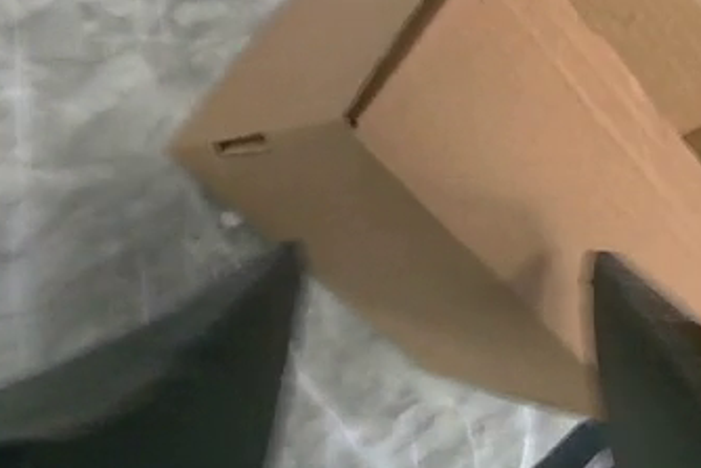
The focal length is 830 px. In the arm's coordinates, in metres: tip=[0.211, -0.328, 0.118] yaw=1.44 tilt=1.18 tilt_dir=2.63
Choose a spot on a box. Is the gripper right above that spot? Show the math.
Box: at (529, 89)
Where the gripper would land: (208, 270)
Error right in the picture ≈ 0.022 m
Error up in the picture ≈ 0.036 m
Picture right, in the arm's axes = (cos(yaw), sin(yaw)) = (cos(1.44), sin(1.44)) = (0.130, 0.991)
Picture up, in the arm's axes = (-sin(yaw), cos(yaw)) = (-0.991, 0.130)
Move = error right · picture right + error up · picture up = 0.022 · (0.130, 0.991) + 0.036 · (-0.991, 0.130) = (-0.033, 0.026) m
Target = tip + move = (0.211, -0.328) + (-0.033, 0.026) = (0.178, -0.302) m
Distance to move = √((-0.033)² + 0.026²) = 0.042 m
Lined up (within 0.02 m)? 0.042 ≥ 0.02, so no
